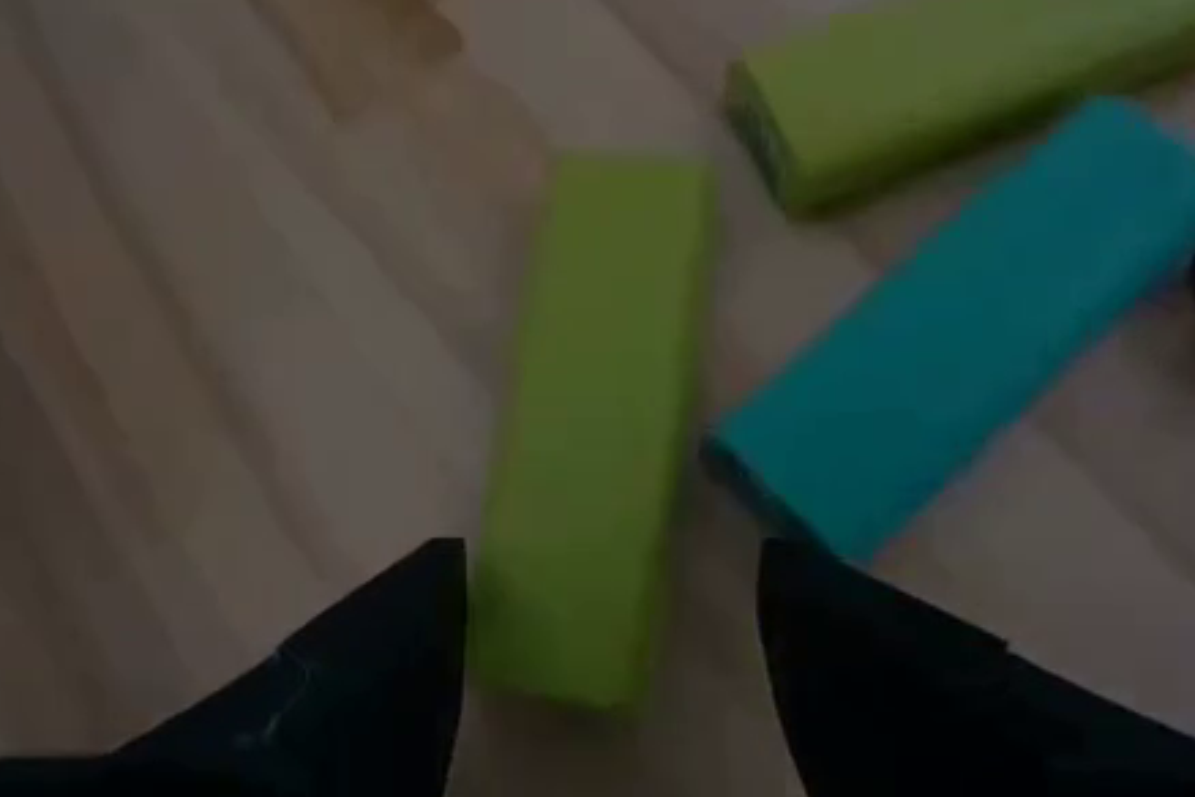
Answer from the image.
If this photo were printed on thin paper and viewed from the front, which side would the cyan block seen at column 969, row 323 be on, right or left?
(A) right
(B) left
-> A
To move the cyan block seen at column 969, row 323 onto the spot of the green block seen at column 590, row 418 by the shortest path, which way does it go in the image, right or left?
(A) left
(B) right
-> A
